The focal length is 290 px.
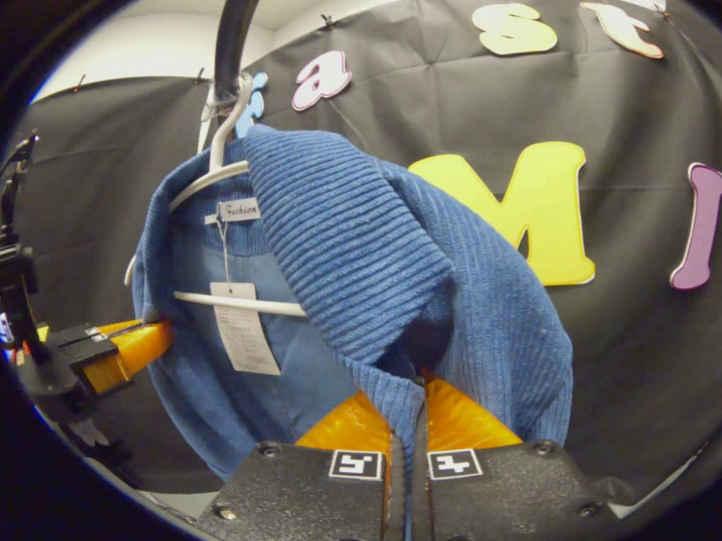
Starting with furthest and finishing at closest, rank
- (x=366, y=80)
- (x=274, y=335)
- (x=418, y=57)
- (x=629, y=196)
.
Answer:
(x=366, y=80)
(x=418, y=57)
(x=629, y=196)
(x=274, y=335)

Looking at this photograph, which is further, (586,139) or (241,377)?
(586,139)

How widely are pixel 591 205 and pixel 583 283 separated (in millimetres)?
165

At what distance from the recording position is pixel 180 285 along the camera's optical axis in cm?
21.3

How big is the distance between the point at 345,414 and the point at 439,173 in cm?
52.5

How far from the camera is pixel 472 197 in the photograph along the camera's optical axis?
48.1 cm

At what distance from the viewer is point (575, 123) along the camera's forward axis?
353 mm

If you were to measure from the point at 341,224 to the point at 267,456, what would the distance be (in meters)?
0.093

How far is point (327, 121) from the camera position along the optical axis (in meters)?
0.654

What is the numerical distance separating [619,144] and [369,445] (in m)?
0.629

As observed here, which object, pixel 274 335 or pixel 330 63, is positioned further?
pixel 330 63

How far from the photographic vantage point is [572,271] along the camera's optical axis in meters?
0.399

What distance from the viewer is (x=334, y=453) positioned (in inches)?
2.58

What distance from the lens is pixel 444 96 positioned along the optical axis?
0.495 metres

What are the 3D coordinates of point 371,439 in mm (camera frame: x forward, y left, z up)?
(80, -1, -65)

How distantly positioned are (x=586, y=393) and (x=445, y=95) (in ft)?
2.725

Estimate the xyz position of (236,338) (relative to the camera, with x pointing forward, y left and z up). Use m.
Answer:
(0.212, 0.105, -0.063)

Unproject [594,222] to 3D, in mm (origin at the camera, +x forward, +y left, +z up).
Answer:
(367, -410, 97)

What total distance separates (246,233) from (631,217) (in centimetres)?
58.3

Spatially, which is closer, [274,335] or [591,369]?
[274,335]

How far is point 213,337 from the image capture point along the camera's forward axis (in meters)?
0.219

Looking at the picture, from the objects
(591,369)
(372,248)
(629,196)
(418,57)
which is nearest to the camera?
(372,248)

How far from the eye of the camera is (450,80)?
480mm
